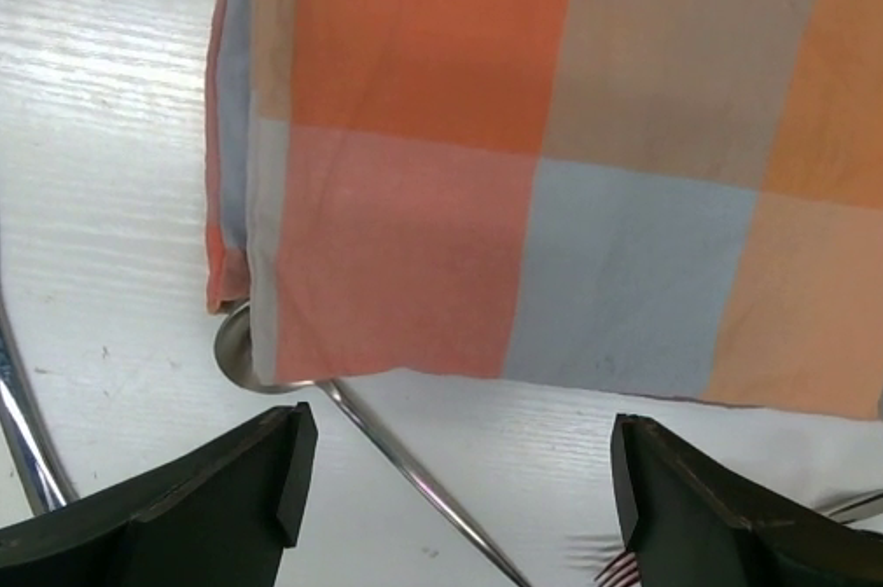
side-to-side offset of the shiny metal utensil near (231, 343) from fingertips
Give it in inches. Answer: Should be 3.7 in left.
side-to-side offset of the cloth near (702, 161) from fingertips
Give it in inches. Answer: Should be 3.8 in right.
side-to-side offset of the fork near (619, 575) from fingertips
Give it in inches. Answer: Should be 3.0 in right.
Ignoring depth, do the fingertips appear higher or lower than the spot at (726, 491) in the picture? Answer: The fingertips are higher in the picture.
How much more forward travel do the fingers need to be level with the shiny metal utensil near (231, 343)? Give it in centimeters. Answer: The shiny metal utensil near (231, 343) is 9.1 cm ahead.
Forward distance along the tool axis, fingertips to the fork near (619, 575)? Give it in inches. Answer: 2.3 in in the pointing direction.
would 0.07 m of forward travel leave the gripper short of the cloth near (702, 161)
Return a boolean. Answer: true
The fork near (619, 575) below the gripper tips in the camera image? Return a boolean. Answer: True.
